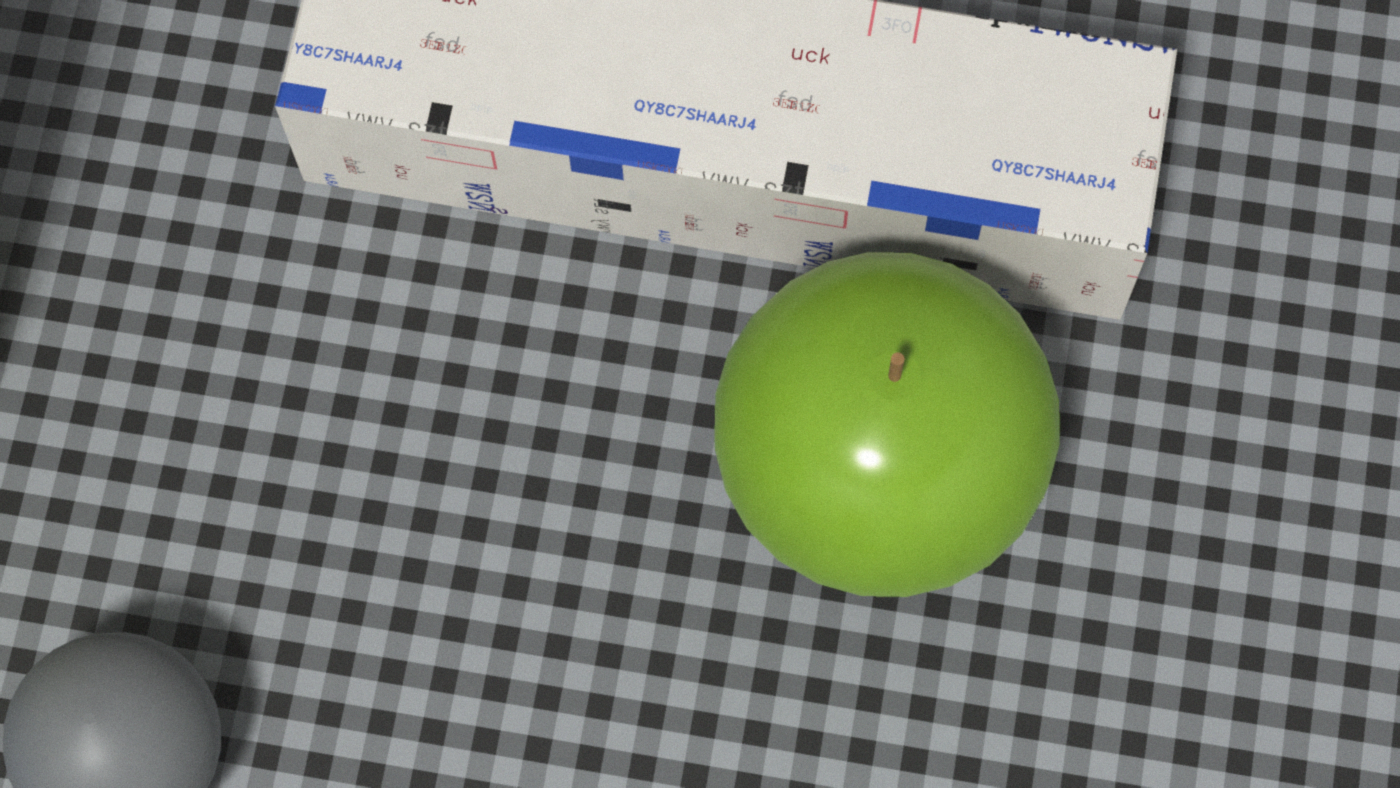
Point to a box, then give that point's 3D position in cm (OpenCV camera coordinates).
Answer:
(752, 128), at (1.1, -5.5, 57.2)

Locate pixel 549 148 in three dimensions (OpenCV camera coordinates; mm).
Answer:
(-31, -50, 572)

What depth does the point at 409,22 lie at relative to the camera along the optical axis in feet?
1.91

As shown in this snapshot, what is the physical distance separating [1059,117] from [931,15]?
0.04 meters

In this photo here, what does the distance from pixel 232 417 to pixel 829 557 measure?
0.461 feet

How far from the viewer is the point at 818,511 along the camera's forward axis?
21.14 inches

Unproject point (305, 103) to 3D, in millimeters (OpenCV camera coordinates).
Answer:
(-82, -60, 575)

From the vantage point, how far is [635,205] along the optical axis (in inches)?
23.30

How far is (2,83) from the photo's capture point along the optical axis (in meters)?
0.62

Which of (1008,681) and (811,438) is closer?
(811,438)

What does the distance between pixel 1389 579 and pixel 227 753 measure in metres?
0.25

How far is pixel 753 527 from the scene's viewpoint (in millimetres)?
555

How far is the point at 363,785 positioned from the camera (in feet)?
1.89

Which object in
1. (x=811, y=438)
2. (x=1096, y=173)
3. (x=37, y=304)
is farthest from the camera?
(x=37, y=304)

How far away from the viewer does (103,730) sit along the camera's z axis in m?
0.54

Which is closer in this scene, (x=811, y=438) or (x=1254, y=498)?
(x=811, y=438)

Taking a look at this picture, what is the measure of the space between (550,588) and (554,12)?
0.12 metres

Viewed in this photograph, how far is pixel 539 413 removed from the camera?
0.60m
